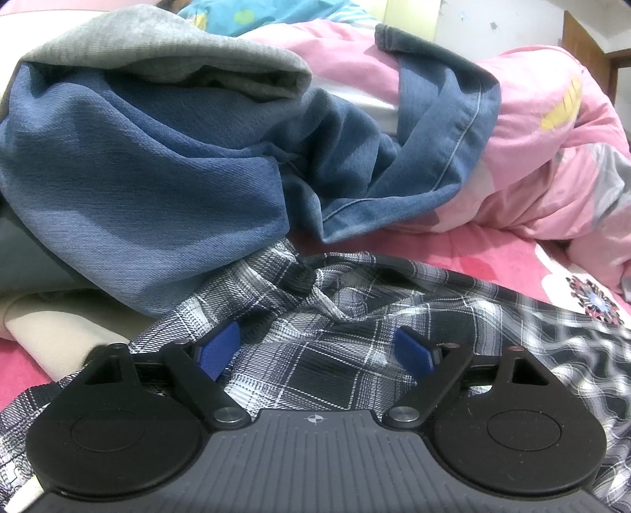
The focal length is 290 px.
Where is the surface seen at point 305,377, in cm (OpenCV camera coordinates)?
(-0.5, 5.1, 12.3)

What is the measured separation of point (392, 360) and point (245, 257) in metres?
0.092

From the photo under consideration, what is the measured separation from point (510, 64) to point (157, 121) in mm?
394

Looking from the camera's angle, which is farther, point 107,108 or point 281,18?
point 281,18

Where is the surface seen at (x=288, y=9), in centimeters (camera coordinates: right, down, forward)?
(-6.9, -60.1, 51.7)

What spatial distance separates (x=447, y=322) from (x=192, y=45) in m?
0.199

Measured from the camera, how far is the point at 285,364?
126mm

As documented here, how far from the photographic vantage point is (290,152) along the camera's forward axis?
185 millimetres

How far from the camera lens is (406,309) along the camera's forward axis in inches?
7.01

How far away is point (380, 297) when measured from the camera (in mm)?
190

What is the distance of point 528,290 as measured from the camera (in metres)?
0.267

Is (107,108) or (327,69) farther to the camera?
(327,69)

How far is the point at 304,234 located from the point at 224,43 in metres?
0.137

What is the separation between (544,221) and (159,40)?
501mm

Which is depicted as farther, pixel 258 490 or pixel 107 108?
pixel 107 108

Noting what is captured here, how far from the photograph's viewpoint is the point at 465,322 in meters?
0.164

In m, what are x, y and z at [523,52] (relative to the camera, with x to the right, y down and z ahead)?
(0.321, -0.323, 0.286)

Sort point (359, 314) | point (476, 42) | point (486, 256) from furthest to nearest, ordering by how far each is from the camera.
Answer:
point (476, 42) > point (486, 256) > point (359, 314)

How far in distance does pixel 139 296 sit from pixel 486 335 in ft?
0.635

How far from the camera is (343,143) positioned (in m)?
0.202

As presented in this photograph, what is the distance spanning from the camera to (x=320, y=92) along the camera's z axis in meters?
0.152

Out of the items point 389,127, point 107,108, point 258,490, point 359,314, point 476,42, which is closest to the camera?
point 258,490

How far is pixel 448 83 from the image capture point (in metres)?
0.215
